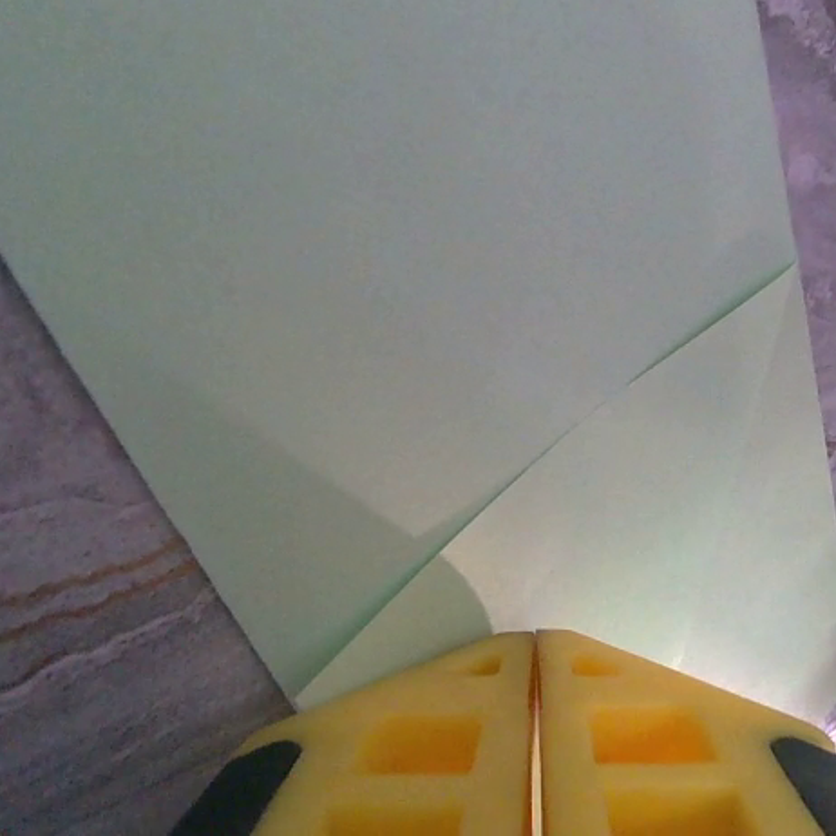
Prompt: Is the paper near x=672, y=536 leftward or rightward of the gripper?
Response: Right.

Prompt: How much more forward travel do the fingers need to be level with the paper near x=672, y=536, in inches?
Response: 0.9 inches.

